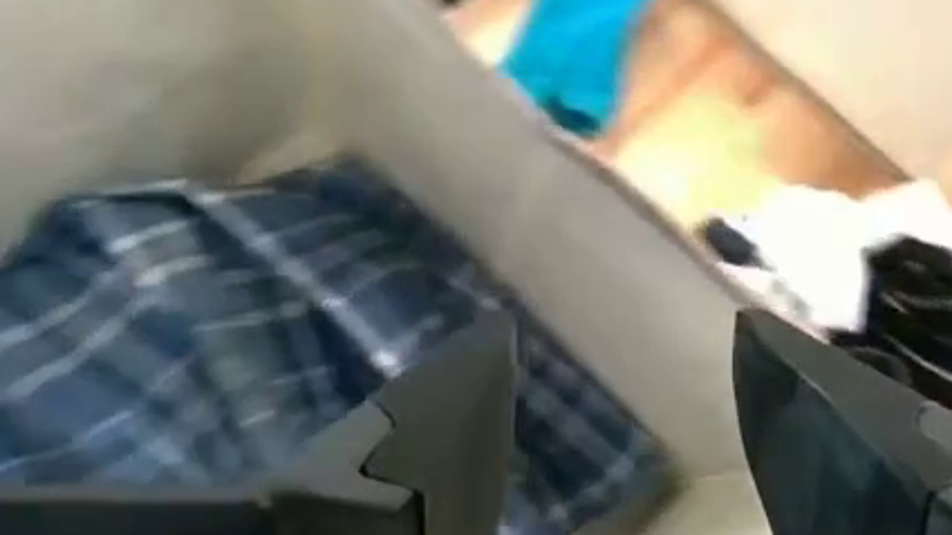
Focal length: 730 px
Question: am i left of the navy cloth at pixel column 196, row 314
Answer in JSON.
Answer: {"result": false}

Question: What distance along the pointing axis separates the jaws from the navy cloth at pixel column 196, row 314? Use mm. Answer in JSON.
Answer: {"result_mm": 138}

